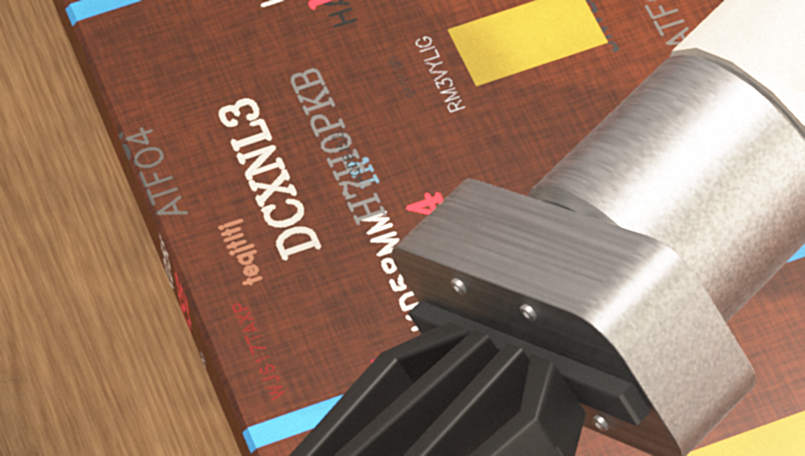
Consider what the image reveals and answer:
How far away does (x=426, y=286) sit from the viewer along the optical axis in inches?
34.66

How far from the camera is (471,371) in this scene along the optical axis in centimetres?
85.0

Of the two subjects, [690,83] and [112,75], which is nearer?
[690,83]

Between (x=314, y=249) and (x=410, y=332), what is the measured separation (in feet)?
0.155

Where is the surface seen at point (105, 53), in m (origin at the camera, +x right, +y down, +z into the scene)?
(-0.105, -0.062, 1.099)

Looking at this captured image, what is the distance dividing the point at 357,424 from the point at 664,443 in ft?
0.296

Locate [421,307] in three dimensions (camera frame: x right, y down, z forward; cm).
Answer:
(0.5, 2.3, 89.0)

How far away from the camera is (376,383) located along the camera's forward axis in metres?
0.863

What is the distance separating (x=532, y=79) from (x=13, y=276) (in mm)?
930

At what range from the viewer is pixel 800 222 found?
2.812ft

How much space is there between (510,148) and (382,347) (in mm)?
91

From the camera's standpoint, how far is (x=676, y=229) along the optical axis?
0.836 metres

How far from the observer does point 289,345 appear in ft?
3.372

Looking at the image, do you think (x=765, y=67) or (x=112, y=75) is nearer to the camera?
(x=765, y=67)

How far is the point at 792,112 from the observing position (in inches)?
33.48

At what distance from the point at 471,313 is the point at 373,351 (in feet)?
0.530

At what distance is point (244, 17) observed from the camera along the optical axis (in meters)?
1.106

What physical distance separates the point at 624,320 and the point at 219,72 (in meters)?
0.325

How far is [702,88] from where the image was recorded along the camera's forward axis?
853 mm

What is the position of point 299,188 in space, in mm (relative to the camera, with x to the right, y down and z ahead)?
(-35, -14, 1063)

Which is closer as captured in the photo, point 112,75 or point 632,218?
point 632,218
